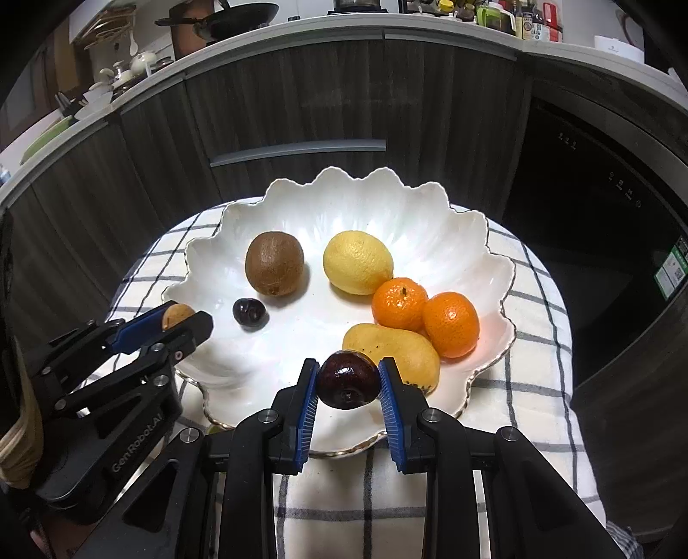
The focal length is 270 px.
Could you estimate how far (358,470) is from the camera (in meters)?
0.157

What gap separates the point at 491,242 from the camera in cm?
29.1

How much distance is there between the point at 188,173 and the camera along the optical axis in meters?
0.760

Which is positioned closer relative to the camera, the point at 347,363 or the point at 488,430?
the point at 347,363

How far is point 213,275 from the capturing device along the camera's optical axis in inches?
9.30

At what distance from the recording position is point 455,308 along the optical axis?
162 mm

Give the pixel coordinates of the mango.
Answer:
(394, 353)

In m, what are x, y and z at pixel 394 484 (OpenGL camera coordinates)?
(0.032, -0.131, -0.149)

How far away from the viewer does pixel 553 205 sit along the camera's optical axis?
458 mm

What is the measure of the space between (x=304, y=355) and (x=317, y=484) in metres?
0.105

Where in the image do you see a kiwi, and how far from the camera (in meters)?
[274,263], 0.220 meters

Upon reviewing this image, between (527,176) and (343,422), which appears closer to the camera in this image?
(343,422)

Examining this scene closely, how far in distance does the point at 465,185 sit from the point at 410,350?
2.491 ft

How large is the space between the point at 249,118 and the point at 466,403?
2.763ft

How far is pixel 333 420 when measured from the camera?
167mm

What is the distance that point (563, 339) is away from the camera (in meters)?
0.201

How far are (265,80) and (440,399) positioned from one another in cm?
80.6

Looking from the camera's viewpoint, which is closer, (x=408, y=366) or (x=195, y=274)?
(x=408, y=366)

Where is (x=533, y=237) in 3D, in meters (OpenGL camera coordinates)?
(0.497, 0.159, -0.573)

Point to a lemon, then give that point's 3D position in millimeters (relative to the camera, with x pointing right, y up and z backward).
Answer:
[357,262], at (8, 27, -210)
